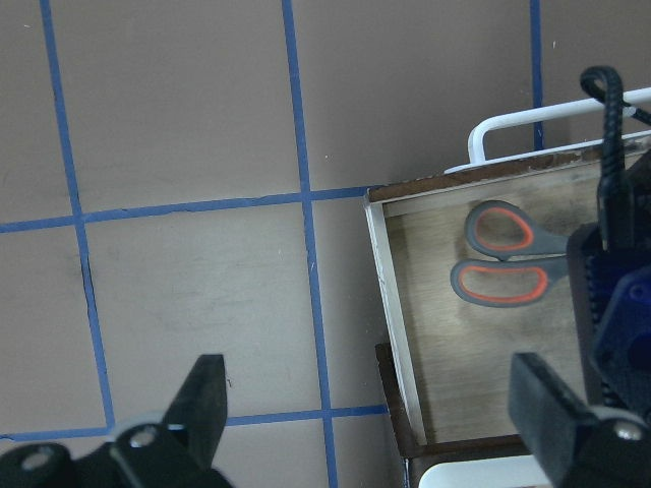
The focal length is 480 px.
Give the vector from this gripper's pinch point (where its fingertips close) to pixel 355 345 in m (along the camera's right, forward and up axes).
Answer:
(0.012, 0.348, -0.071)

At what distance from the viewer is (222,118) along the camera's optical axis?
0.480 m

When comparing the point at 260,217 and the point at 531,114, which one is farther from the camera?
the point at 260,217

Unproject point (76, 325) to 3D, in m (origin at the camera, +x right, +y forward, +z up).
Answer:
(-0.275, 0.508, -0.089)

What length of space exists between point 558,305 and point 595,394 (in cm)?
18.0

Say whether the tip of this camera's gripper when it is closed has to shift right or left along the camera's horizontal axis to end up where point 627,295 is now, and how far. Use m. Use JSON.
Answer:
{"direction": "right", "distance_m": 0.103}

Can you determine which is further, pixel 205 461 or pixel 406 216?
pixel 406 216

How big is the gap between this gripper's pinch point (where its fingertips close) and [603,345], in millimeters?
94

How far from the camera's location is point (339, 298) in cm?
50.2

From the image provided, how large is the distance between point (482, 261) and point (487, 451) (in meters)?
0.141

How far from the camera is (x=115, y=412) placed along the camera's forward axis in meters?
0.520

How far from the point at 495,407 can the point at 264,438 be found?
263 mm

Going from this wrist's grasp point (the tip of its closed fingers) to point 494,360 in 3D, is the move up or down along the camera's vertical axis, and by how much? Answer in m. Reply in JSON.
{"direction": "down", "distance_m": 0.055}

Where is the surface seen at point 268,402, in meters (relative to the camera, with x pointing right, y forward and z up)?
(-0.071, 0.517, -0.173)

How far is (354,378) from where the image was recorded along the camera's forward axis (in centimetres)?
51.2

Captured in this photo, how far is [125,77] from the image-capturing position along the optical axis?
47.6 centimetres

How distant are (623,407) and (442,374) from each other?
0.200 metres

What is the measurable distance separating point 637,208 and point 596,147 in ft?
0.310

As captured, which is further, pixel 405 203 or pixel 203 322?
pixel 203 322

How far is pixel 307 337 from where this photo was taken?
0.507 metres

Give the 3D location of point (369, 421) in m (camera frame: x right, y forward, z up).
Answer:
(0.039, 0.518, -0.195)

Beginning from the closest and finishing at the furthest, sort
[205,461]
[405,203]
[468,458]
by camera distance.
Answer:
1. [205,461]
2. [468,458]
3. [405,203]

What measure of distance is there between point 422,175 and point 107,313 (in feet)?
1.190

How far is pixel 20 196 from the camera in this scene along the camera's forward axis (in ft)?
1.615

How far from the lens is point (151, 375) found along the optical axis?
514 millimetres

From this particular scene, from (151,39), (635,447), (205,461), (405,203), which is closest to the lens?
(635,447)

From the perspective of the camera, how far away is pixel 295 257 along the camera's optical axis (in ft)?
1.630
